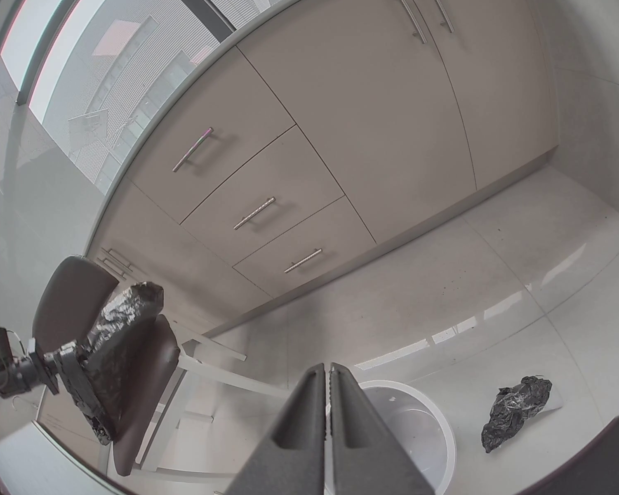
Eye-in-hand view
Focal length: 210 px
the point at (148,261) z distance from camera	69 cm.
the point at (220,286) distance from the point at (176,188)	40 cm.
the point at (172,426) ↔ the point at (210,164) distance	63 cm.
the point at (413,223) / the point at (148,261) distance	93 cm.
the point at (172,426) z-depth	34 cm.
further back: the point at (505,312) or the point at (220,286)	The point at (220,286).
